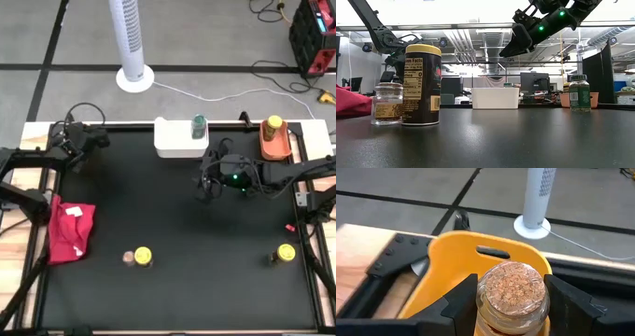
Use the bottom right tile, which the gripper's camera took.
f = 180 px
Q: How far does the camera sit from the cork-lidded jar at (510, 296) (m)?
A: 0.085 m
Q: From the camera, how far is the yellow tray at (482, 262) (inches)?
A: 6.8 in
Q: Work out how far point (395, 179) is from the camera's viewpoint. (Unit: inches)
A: 82.8 in
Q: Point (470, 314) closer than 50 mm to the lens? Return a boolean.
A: false
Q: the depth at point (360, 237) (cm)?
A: 25.9 cm
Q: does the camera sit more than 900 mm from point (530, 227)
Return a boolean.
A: true
